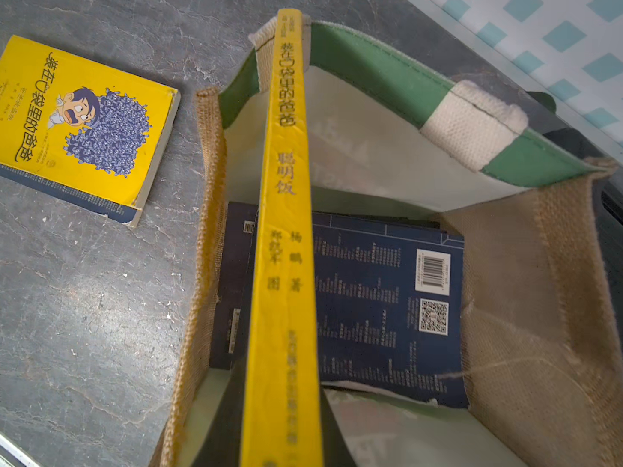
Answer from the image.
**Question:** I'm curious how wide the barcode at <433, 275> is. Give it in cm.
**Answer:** ~2.9 cm

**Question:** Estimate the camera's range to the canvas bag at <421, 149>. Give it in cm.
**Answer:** ~18.7 cm

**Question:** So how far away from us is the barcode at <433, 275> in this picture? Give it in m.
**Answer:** ~0.252 m

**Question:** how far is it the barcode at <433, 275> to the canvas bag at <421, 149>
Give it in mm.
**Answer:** ~118 mm

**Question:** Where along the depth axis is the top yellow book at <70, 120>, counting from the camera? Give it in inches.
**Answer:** ~13.1 in

